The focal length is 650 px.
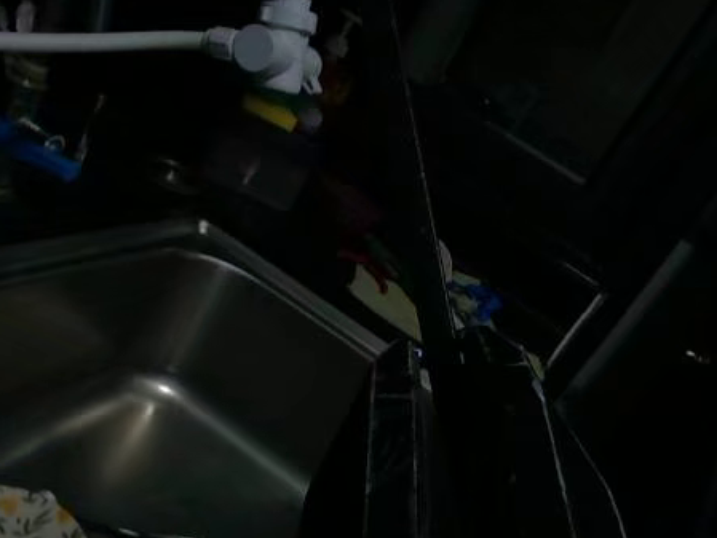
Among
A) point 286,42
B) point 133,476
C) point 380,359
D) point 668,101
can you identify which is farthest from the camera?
point 668,101

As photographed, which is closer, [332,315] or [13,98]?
[13,98]

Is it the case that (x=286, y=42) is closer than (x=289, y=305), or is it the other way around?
(x=286, y=42)

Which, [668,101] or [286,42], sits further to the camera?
[668,101]

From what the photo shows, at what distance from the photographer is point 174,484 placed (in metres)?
0.58

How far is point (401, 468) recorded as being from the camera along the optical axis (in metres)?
0.07

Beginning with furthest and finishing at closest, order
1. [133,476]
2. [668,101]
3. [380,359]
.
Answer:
[668,101]
[133,476]
[380,359]

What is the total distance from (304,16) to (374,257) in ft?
1.41

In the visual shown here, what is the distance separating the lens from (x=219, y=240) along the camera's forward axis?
2.065 feet

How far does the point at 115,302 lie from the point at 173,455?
161mm

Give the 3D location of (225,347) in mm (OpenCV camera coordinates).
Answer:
(-131, 78, 653)

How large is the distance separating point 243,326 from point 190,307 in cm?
5.4

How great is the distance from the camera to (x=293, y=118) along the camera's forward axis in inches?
29.25

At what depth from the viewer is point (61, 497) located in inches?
20.39

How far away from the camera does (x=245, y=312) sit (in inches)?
25.32

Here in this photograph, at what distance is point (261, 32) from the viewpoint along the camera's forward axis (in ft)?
1.28

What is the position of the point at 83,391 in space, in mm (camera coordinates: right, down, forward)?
(-236, 106, 570)

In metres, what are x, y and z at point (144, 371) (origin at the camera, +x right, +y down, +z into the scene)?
(-0.203, 0.098, 0.628)

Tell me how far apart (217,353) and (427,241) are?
585mm

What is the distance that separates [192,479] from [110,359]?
0.431 feet

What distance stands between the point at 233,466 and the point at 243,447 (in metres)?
0.03

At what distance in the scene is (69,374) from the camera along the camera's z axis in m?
0.54

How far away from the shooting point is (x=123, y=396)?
24.28 inches
